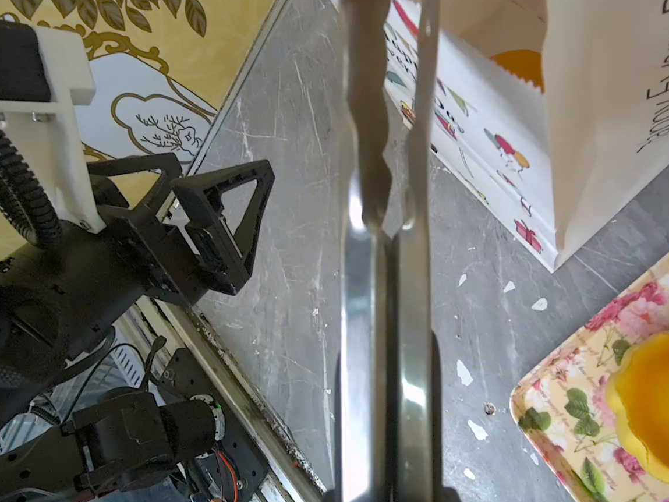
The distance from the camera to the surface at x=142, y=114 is 58.3 centimeters.
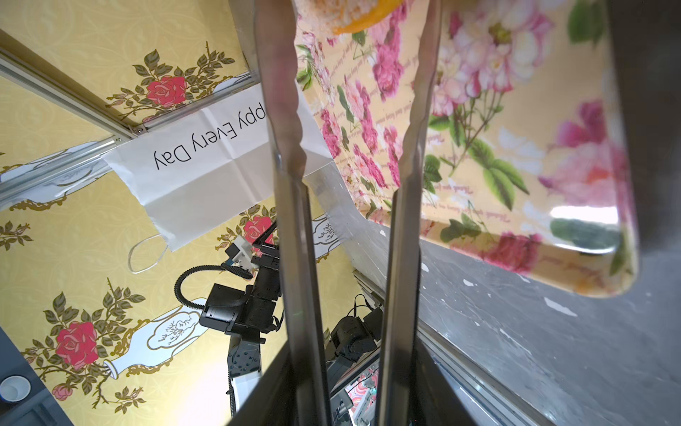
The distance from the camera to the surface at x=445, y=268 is 24.4 centimeters.
